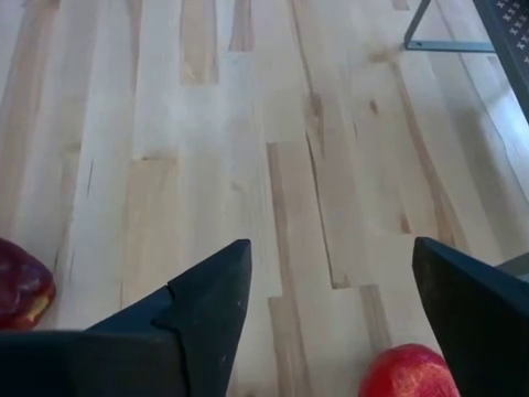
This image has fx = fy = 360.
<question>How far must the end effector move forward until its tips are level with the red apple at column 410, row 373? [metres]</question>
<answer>0.084m</answer>
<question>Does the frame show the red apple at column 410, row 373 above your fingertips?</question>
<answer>no</answer>
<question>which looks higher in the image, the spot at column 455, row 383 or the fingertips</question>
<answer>the fingertips</answer>
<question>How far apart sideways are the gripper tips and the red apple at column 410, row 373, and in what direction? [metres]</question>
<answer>0.058m to the right</answer>
